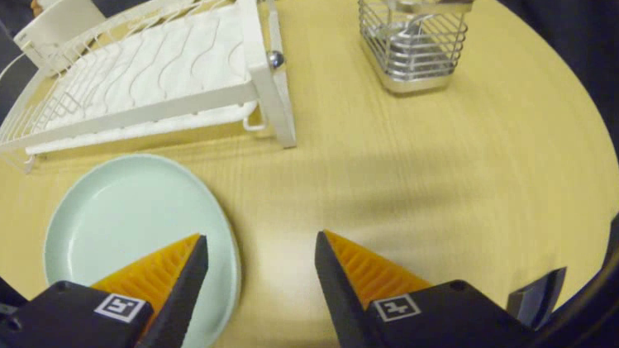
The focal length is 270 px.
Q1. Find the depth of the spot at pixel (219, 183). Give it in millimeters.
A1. 198

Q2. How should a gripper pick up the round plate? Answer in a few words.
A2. Pinch its rim gently and firmly.

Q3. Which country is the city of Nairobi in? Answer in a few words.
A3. Kenya

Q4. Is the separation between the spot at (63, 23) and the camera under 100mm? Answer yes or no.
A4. No

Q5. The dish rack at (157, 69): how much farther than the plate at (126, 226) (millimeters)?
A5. 87

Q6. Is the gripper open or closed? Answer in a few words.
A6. It is open.

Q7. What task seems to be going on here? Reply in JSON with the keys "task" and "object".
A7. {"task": "probably putting a plate into the dish rack", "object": "pale green plate"}

